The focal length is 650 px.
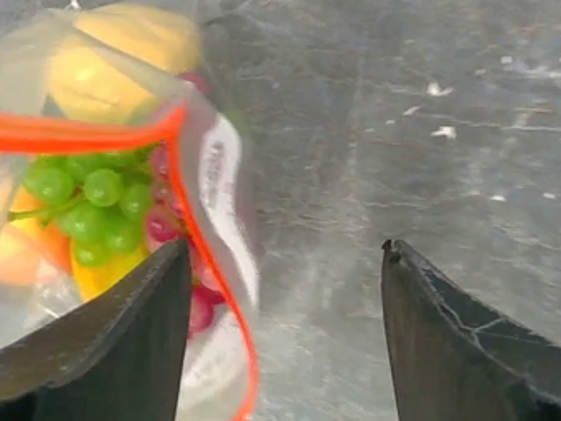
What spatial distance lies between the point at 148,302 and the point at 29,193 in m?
0.243

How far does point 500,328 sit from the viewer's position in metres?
0.094

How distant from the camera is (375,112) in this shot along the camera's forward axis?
1.209ft

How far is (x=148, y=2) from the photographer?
404 millimetres

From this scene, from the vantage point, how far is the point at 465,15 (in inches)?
14.07

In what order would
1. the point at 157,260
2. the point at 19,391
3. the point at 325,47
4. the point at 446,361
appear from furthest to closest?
the point at 325,47
the point at 157,260
the point at 446,361
the point at 19,391

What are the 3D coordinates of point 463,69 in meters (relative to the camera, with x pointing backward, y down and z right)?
(-0.357, -0.079, 0.102)

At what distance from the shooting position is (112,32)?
0.333 metres

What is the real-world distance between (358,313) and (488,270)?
0.246 feet

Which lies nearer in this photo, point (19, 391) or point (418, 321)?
point (19, 391)

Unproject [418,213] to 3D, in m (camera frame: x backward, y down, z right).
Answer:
(-0.361, 0.002, 0.077)

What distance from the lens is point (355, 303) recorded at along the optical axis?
368mm

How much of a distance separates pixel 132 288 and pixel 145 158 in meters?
0.212

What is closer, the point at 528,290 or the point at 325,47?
the point at 528,290

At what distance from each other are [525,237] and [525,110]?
69 millimetres

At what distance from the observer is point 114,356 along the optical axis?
0.283 feet

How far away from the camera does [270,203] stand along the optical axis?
0.382 metres

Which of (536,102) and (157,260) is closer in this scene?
(157,260)

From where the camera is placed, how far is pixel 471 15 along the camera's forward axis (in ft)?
1.170

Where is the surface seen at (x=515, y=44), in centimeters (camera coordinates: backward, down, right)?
(-35.1, -9.2, 12.9)

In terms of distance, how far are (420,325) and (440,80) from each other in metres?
0.278

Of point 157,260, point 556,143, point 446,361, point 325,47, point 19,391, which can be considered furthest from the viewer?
point 325,47

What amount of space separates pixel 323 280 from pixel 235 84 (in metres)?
0.128
